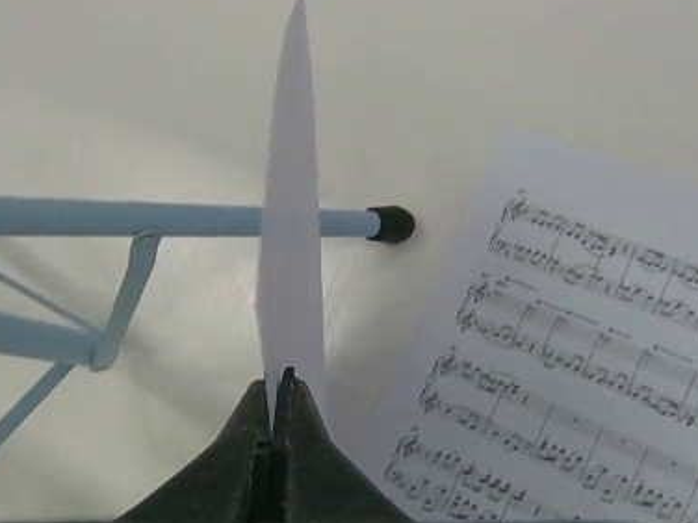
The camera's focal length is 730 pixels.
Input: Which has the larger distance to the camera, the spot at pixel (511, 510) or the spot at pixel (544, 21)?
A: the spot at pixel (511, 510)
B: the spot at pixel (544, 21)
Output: B: the spot at pixel (544, 21)
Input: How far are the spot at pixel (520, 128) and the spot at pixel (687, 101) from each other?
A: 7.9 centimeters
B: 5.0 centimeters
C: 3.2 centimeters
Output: A: 7.9 centimeters
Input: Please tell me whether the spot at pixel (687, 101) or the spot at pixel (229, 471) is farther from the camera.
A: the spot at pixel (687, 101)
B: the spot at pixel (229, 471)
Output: A: the spot at pixel (687, 101)
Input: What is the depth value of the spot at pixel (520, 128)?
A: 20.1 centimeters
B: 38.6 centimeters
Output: B: 38.6 centimeters
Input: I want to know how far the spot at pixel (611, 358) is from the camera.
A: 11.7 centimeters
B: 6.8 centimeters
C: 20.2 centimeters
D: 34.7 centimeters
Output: D: 34.7 centimeters
